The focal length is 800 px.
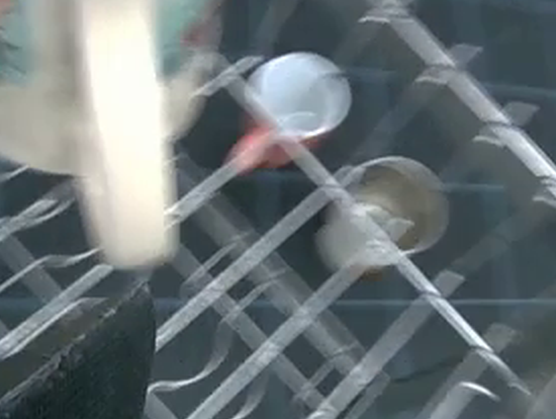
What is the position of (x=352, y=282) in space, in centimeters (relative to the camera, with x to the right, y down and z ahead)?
(6.3, 6.0, 65.4)

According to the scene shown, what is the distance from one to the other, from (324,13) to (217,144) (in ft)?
0.585

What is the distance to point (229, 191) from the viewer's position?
663mm

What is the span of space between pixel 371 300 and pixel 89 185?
0.465 metres

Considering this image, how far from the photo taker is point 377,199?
639 mm

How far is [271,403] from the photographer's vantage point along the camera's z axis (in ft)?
1.921

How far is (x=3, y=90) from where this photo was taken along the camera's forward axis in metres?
0.231

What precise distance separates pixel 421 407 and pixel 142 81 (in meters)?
0.496

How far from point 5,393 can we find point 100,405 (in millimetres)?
27

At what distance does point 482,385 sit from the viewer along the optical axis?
0.656 m

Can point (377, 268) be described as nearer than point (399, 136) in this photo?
Yes

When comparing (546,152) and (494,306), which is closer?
(494,306)

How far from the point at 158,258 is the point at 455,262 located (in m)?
0.499

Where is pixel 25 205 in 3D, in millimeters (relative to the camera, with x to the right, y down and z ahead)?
(-174, -3, 580)

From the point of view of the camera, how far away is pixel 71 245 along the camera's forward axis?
1.895ft

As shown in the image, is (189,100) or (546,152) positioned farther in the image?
(546,152)

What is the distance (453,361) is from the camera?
657 millimetres

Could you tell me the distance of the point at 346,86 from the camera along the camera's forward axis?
0.729 meters

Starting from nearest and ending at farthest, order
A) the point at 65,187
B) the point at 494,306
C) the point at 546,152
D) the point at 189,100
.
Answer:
the point at 189,100 → the point at 65,187 → the point at 494,306 → the point at 546,152

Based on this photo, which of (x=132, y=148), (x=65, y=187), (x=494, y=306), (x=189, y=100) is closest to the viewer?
(x=132, y=148)

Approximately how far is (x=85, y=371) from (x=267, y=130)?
484 mm

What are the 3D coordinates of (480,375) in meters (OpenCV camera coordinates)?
(0.172, 0.141, 0.658)

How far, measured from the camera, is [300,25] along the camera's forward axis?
0.740 metres
